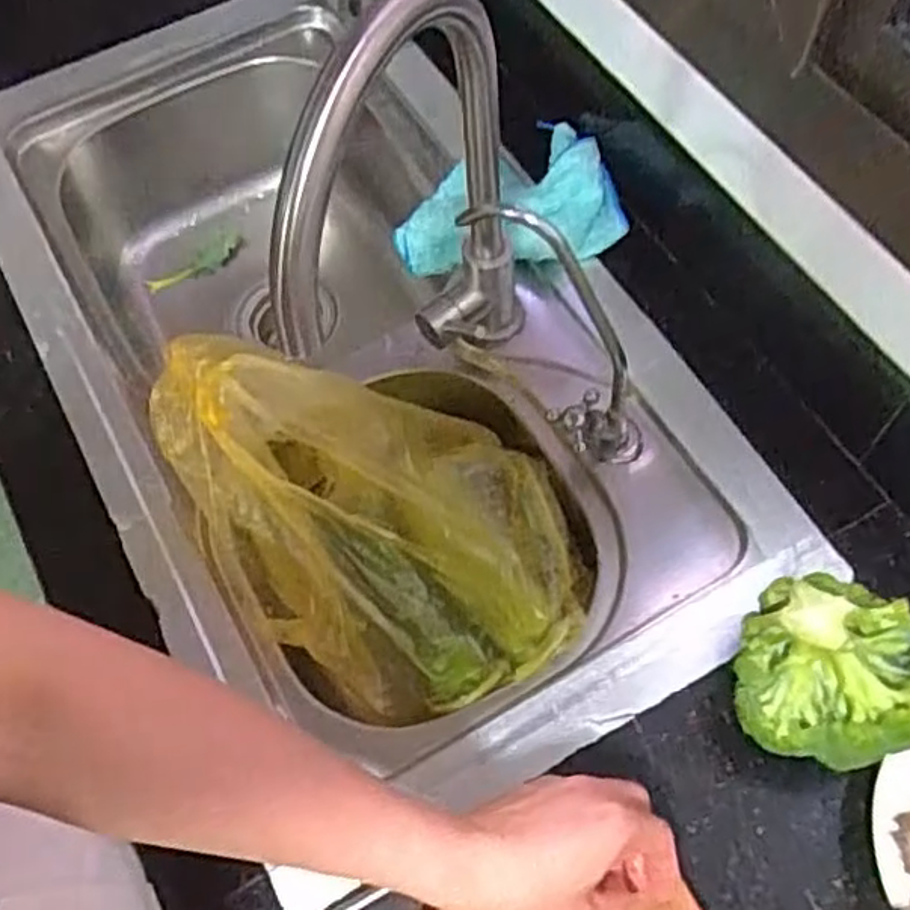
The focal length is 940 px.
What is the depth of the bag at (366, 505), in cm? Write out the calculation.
Opposite edges: (154, 439), (581, 592)
Real size ≈ 31.2 cm
Apparent size = √((581 − 154)² + (592 − 439)²) = 454 px
Depth = focal length × real size / apparent size = 940 × 31.2 / 454 = 64.6 cm
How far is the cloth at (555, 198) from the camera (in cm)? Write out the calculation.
Opposite edges: (400, 260), (610, 174)
Real size ≈ 18.9 cm
Apparent size = √((610 − 400)² + (260 − 174)²) = 227 px
Depth = focal length × real size / apparent size = 940 × 18.9 / 227 = 78.3 cm
